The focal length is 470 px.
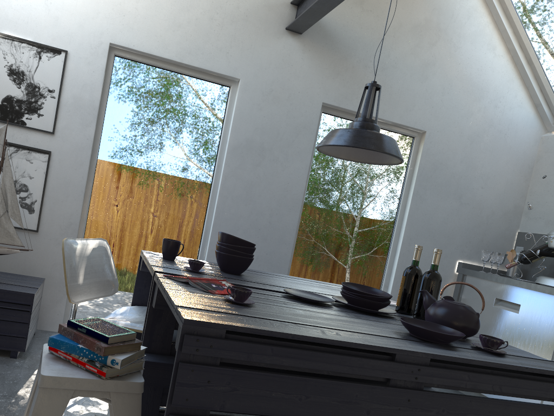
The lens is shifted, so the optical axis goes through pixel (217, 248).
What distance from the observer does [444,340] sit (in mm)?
1683

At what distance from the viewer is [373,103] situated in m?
2.38

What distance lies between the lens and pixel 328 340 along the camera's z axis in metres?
1.42

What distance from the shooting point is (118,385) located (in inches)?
61.0

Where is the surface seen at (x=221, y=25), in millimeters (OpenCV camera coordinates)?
(40, -1657, 3516)

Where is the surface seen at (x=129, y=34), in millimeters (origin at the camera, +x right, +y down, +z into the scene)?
(-622, -1524, 3374)

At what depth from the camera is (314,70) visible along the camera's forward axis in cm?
372

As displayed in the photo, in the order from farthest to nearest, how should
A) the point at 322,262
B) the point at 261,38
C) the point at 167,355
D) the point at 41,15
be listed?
the point at 322,262, the point at 261,38, the point at 41,15, the point at 167,355

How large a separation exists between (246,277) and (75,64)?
200cm

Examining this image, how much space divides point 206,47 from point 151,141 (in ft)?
2.64

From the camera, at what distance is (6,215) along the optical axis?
9.54 ft

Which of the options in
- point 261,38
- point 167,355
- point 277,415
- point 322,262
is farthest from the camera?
point 322,262

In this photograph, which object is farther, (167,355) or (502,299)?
(502,299)

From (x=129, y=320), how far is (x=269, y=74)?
2247mm

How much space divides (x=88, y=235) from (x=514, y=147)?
12.4 feet

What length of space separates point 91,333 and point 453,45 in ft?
12.9

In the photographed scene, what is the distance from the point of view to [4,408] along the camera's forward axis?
7.31ft

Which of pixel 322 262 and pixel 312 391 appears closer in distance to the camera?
pixel 312 391

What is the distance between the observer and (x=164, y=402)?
6.96 feet

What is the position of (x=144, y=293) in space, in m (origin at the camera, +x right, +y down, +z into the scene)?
(-0.45, 0.27, 2.85)

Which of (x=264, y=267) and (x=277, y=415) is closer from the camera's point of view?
(x=277, y=415)

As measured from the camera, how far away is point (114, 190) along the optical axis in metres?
3.57

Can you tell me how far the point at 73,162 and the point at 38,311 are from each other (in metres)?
1.08
